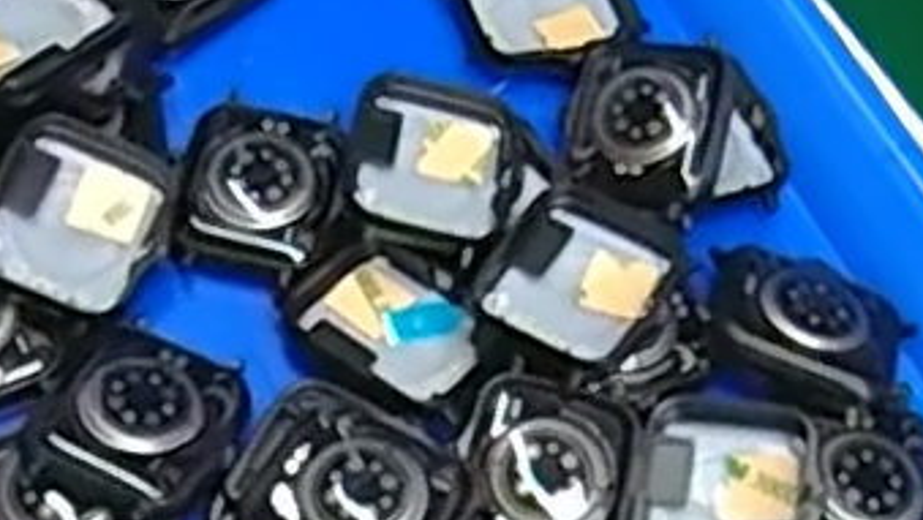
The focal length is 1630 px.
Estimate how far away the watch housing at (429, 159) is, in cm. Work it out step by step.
Opposite edges: (348, 134), (527, 178)
Real span ≈ 4.2 cm
Apparent span = √((527 - 348)² + (178 - 134)²) = 184 px
Distance from the camera = focal length × real span / apparent span = 1630 × 4.2 / 184 = 37.2 cm
